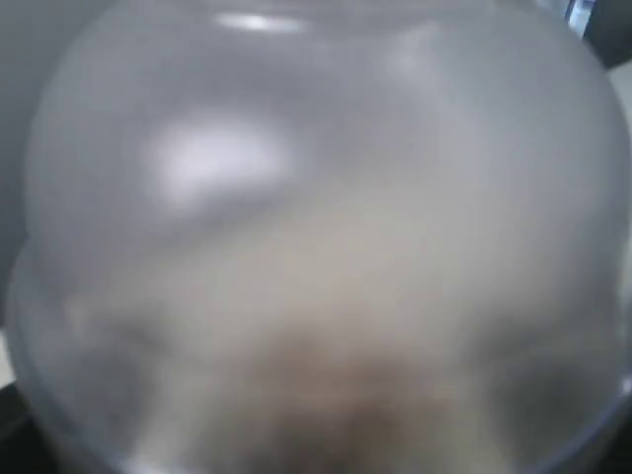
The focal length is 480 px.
Report the depth value at the point at x=44, y=68. [centimetres] Format: JSON
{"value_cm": 71.5}
